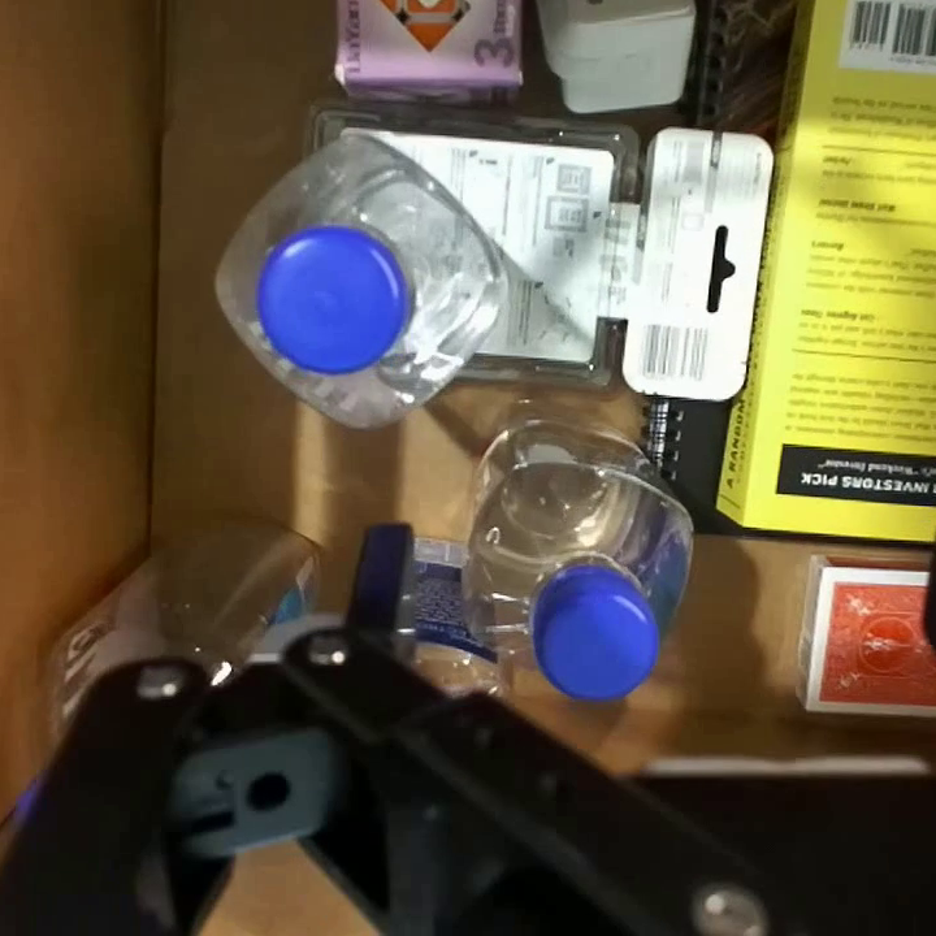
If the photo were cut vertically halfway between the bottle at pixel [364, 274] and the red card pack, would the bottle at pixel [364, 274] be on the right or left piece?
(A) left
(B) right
A
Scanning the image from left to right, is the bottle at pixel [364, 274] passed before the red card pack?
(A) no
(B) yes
B
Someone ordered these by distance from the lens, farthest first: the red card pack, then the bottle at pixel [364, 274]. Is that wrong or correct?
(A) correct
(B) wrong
A
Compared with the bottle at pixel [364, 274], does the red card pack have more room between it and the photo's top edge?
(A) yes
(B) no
A
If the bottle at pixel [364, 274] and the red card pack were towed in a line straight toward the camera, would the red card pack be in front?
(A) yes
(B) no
B
